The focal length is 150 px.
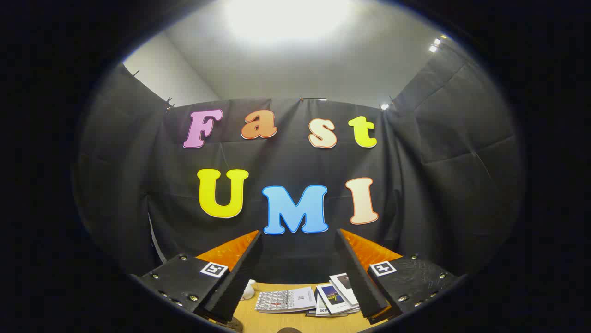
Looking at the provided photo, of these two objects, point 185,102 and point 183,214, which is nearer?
point 183,214

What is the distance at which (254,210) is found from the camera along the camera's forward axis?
76.6 centimetres

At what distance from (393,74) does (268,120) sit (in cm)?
255.7

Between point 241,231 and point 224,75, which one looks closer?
point 241,231

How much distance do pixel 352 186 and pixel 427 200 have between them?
45.0 cm

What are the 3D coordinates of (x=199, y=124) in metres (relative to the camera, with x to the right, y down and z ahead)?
(-0.755, -0.416, 0.899)

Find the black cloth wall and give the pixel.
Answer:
(461, 152)

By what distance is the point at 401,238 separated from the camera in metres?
0.63

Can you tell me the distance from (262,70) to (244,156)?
2.33 meters

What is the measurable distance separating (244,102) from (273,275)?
1.35 meters

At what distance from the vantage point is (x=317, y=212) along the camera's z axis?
2.553ft

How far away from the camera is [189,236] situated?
0.68m

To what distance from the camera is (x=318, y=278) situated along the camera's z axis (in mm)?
639

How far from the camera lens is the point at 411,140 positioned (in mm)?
712

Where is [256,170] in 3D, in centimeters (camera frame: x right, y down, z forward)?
(-24.5, -1.4, 84.0)

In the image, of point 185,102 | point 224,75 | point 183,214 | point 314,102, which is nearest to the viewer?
point 183,214

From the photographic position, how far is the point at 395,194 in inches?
30.38

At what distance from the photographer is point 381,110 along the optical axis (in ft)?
3.43
